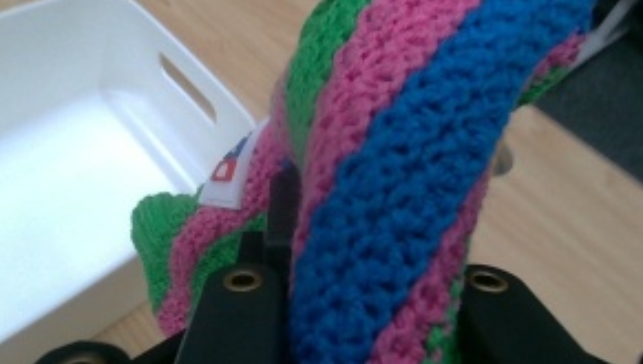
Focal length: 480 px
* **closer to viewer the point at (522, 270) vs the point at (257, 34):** the point at (522, 270)
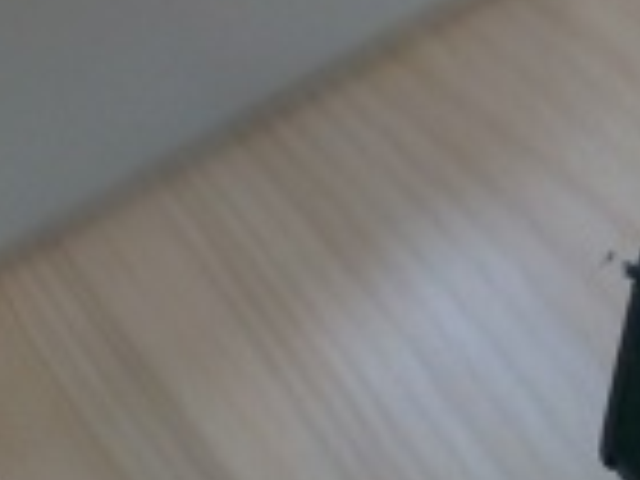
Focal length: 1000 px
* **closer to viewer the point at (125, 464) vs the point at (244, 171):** the point at (125, 464)
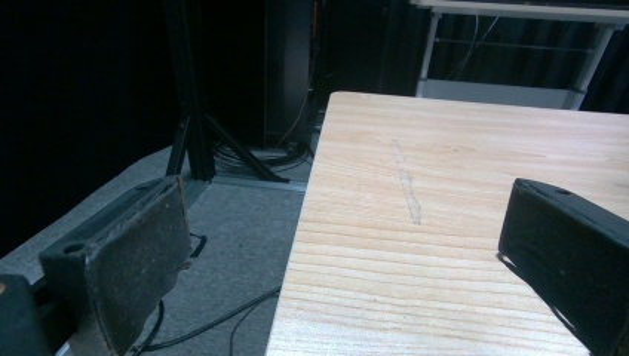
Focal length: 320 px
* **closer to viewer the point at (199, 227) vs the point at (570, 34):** the point at (199, 227)
